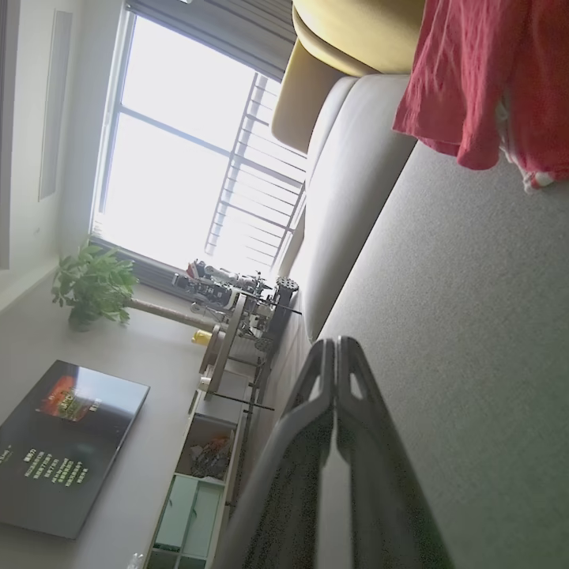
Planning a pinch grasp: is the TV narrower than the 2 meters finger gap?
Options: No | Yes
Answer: Yes
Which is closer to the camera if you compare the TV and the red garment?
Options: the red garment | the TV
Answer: the red garment
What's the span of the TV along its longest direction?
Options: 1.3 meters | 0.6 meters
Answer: 1.3 meters
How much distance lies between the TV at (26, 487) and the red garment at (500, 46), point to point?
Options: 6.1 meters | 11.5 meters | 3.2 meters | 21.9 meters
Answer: 3.2 meters
